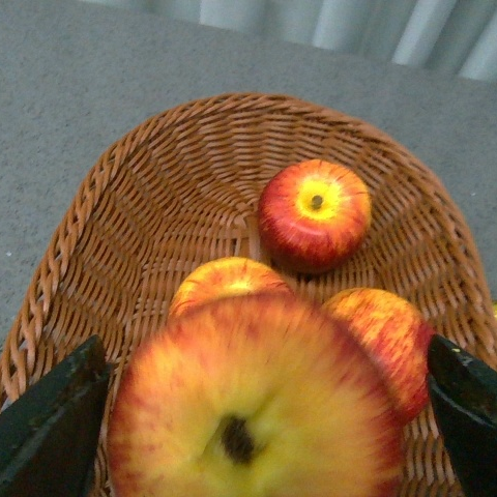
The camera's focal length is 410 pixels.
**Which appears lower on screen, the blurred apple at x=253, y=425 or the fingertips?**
the blurred apple at x=253, y=425

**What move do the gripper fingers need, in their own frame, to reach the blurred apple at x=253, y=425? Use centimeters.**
left by 0, down by 0, back by 2

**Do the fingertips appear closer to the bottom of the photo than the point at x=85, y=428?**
no

